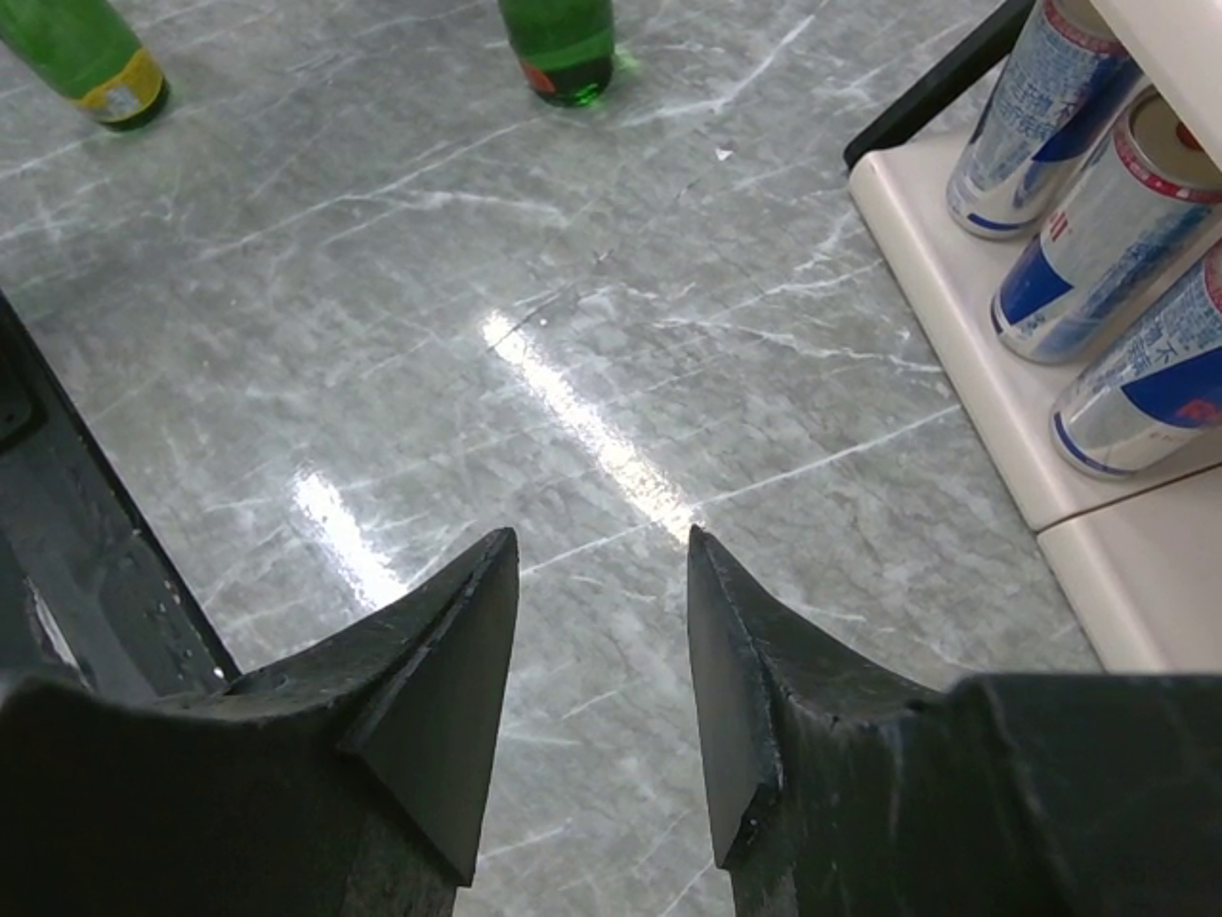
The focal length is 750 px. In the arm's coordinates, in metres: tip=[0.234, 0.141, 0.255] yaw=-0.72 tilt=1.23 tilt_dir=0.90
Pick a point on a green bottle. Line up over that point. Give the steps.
Green bottle: pixel (562, 39)
Going straight down, the gripper lands at: (678, 657)
Gap right in the picture ≈ -0.061 m
Gap up in the picture ≈ 0.358 m
Picture right, in the arm's axes = (cos(yaw), sin(yaw)) = (cos(-0.72), sin(-0.72)) = (0.752, -0.659)
Picture up, in the arm's axes = (-sin(yaw), cos(yaw)) = (0.659, 0.752)
Move = gap right · picture right + gap up · picture up = -0.061 · (0.752, -0.659) + 0.358 · (0.659, 0.752) = (0.190, 0.309) m
Goal = tip + move = (0.234, 0.141) + (0.190, 0.309) = (0.424, 0.450) m
Length of the move = √(0.190² + 0.309²) = 0.363 m
Lined up already (within 0.02 m)? 0.363 ≥ 0.02, so no
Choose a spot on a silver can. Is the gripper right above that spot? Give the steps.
Silver can: pixel (1148, 396)
Going straight down, the gripper lands at: (678, 657)
Gap right in the picture ≈ 0.195 m
Gap up in the picture ≈ 0.091 m
Picture right, in the arm's axes = (cos(yaw), sin(yaw)) = (cos(-0.72), sin(-0.72)) = (0.752, -0.659)
Picture up, in the arm's axes = (-sin(yaw), cos(yaw)) = (0.659, 0.752)
Move = gap right · picture right + gap up · picture up = 0.195 · (0.752, -0.659) + 0.091 · (0.659, 0.752) = (0.207, -0.060) m
Goal = tip + move = (0.234, 0.141) + (0.207, -0.060) = (0.441, 0.081) m
Length of the move = √(0.207² + (-0.060)²) = 0.216 m
Lined up (within 0.02 m)? 0.216 ≥ 0.02, so no
